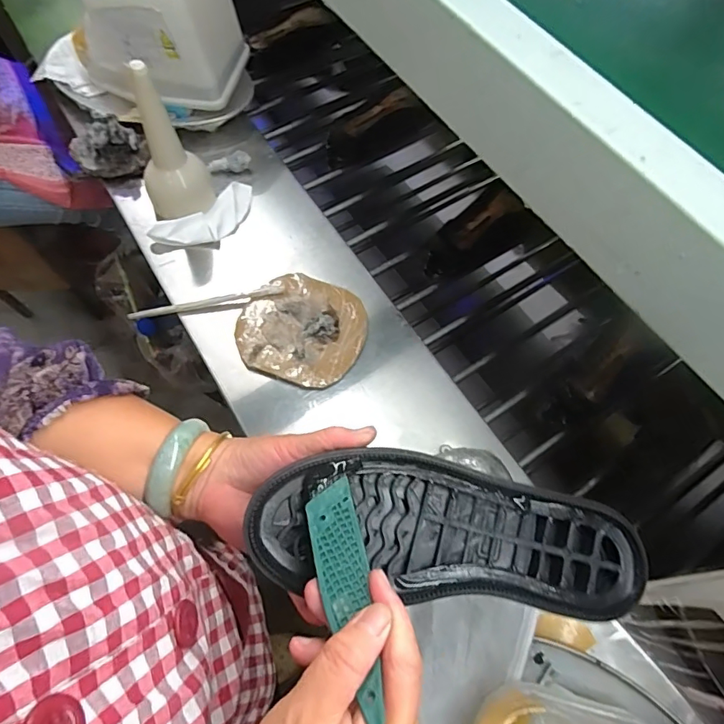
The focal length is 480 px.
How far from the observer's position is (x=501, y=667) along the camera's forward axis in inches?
17.30

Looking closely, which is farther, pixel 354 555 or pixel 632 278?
pixel 632 278

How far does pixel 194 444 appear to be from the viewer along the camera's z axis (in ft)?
1.084

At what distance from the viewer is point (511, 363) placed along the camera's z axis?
84.8 cm

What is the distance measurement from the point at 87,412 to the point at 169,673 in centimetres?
16.6

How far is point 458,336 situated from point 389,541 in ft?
2.043

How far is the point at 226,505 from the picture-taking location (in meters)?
0.318

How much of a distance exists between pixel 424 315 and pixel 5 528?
79.6cm

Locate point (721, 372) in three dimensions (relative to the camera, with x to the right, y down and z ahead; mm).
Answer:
(216, 7, 289)

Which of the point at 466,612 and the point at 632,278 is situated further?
the point at 466,612

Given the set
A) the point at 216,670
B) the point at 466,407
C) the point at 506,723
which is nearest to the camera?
the point at 216,670

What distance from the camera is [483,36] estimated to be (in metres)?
0.323

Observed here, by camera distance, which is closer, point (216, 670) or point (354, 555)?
point (354, 555)

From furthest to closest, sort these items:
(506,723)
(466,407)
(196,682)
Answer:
(466,407), (506,723), (196,682)

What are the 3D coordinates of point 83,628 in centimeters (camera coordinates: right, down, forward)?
(-11.8, 11.3, 20.5)

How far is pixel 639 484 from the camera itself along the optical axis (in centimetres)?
106.5

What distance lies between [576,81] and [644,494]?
1.002 metres

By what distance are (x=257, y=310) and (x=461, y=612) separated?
0.406m

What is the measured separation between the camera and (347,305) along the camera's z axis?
62.2cm

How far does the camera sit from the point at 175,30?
63.9 centimetres

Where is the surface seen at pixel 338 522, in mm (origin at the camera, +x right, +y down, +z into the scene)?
(-13, 91, 274)

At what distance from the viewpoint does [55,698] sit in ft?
0.622

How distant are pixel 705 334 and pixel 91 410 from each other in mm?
388
